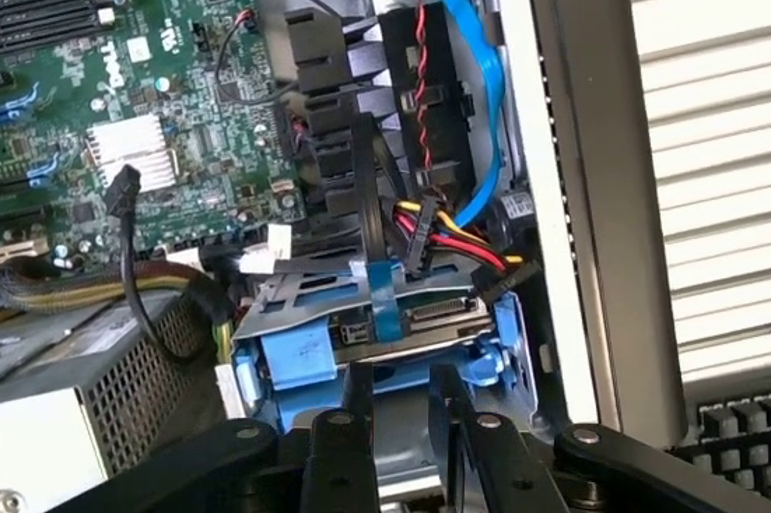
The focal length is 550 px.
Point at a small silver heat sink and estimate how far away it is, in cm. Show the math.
Location: (133, 150)
Opposite edges: (95, 164), (167, 149)
Apparent size = sqrt((167 - 95)^2 + (164 - 149)^2) = 74 px
Real size ≈ 4.5 cm
Depth = focal length * real size / apparent size = 550 * 4.5 / 74 = 33.4 cm
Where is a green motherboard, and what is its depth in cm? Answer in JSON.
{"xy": [122, 69], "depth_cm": 33.4}
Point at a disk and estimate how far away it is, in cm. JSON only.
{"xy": [311, 355], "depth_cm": 21.8}
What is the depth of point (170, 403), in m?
0.288
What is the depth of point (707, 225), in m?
0.381
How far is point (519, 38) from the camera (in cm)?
18.7
